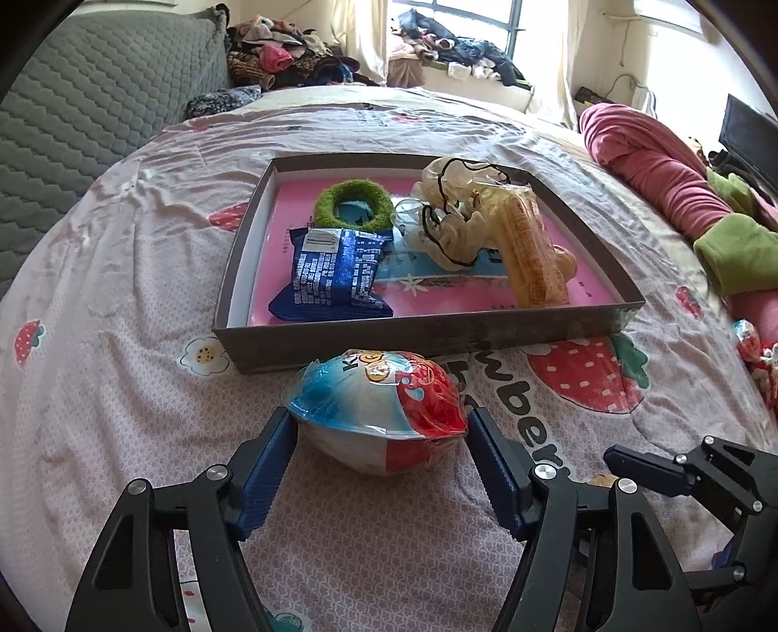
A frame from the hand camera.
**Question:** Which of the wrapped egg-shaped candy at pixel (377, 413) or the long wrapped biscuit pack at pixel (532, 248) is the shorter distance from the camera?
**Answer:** the wrapped egg-shaped candy

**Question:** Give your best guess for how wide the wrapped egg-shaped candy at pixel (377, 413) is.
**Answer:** 0.061 meters

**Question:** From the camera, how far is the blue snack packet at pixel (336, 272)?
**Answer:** 0.165 meters

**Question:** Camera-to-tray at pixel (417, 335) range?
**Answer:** 0.152 meters

